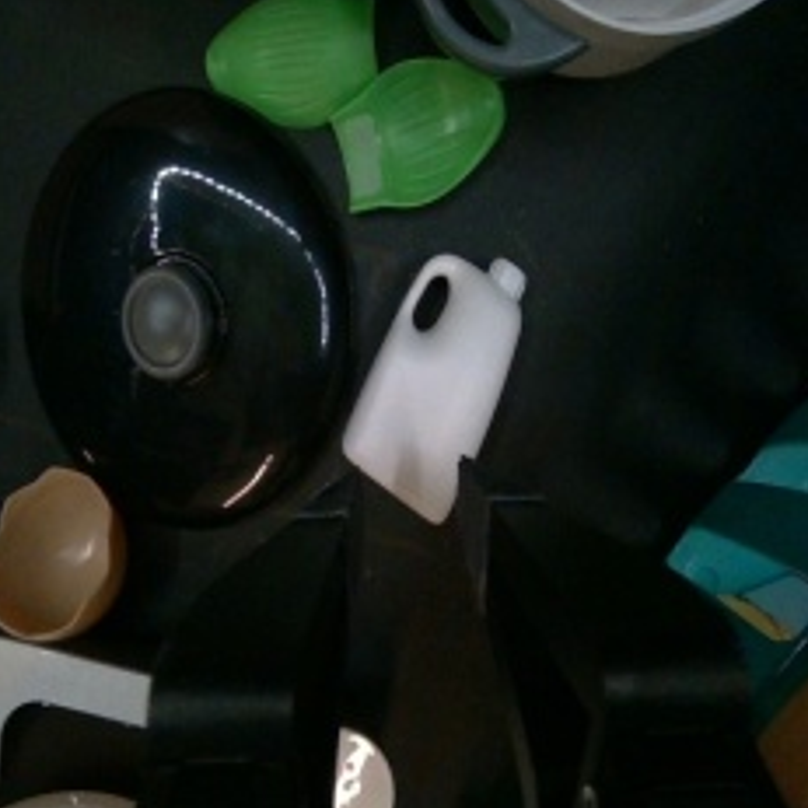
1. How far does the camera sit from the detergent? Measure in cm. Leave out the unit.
18.0
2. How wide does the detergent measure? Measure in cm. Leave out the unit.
4.0
